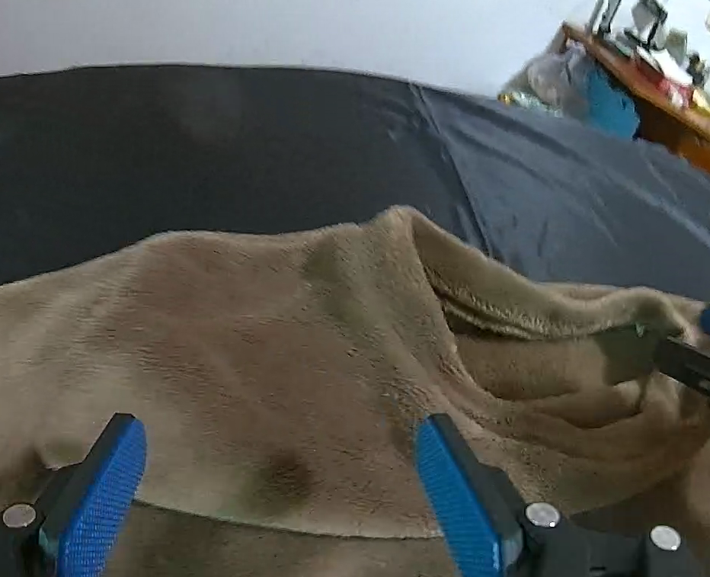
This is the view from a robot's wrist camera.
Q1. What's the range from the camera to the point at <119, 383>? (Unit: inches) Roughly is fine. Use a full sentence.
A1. The point at <119, 383> sits 5 in from the camera.

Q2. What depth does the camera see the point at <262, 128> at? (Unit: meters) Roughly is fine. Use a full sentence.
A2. The depth of the point at <262, 128> is 0.30 m.

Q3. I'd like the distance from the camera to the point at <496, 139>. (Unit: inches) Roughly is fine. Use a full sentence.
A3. The point at <496, 139> is at a depth of 15 in.

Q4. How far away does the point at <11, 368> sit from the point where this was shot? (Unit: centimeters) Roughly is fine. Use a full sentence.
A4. The point at <11, 368> is at a depth of 13 cm.

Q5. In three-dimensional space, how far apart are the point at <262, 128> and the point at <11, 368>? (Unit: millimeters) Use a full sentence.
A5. The segment joining the point at <262, 128> and the point at <11, 368> has a length of 227 mm.

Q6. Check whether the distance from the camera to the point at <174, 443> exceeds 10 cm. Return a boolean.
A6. true

